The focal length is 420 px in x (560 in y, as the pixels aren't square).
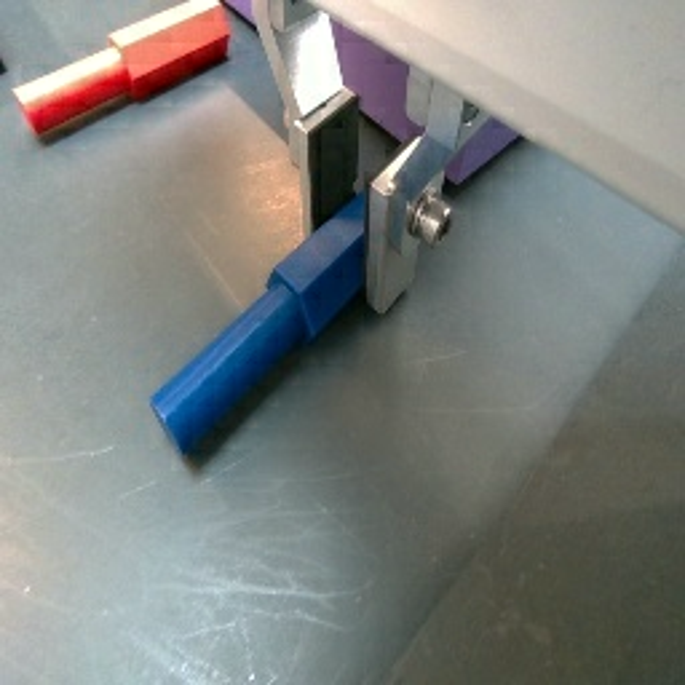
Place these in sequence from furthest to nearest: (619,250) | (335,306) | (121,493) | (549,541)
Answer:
(619,250) → (335,306) → (121,493) → (549,541)

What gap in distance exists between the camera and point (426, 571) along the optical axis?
10.8 centimetres

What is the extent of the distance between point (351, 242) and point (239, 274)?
0.042 meters

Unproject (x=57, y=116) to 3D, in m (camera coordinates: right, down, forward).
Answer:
(-0.123, -0.075, 0.183)

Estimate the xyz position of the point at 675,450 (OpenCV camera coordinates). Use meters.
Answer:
(0.076, 0.018, 0.092)

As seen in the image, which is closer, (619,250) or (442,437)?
(442,437)

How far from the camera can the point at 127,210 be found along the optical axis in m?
0.168

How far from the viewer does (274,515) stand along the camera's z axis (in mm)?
113

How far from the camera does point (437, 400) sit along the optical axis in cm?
13.1

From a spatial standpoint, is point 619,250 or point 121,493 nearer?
point 121,493

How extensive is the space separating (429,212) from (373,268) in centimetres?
2.4

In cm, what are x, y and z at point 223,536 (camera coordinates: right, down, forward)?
(-2.9, 3.9, 11.0)

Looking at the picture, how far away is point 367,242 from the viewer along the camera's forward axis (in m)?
0.137

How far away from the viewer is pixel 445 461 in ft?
0.399

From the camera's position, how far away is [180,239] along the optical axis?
16.1cm

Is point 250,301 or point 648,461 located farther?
point 250,301

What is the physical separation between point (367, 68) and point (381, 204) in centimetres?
8.3

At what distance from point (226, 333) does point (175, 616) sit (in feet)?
0.201

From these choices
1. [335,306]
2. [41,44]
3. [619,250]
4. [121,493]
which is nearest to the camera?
[121,493]

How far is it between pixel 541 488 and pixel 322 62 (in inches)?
4.52

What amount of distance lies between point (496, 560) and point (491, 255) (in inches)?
3.71

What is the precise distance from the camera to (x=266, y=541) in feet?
0.359

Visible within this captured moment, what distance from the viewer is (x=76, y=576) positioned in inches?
4.09
